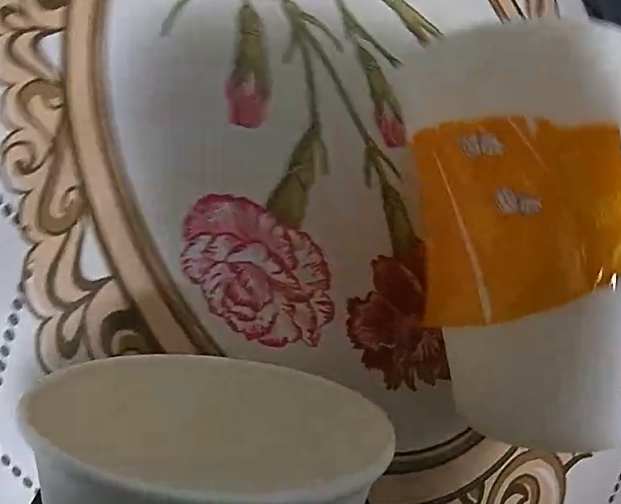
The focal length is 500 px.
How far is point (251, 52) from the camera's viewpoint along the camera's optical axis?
0.151 meters

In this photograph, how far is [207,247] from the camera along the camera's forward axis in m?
0.145

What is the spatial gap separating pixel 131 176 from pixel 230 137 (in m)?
0.032

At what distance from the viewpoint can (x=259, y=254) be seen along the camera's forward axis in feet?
0.481

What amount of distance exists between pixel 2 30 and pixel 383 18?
0.133 metres

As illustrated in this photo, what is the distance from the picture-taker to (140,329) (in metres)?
0.141

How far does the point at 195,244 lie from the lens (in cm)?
14.4

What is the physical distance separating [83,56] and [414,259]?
0.125m

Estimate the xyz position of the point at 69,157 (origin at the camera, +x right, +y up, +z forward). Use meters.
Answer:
(-0.074, 0.033, 0.142)

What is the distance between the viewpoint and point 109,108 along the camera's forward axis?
0.144 m

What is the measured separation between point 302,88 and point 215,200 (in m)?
0.046

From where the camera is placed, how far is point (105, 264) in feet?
0.463

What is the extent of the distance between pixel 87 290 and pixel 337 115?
0.095 metres

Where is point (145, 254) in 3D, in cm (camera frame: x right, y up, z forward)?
(-4.9, 0.0, 14.3)

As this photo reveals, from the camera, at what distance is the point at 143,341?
0.460 ft

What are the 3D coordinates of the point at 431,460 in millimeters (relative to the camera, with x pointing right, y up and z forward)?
(42, -65, 148)

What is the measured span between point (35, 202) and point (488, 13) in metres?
0.175

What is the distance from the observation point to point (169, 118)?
0.146 metres
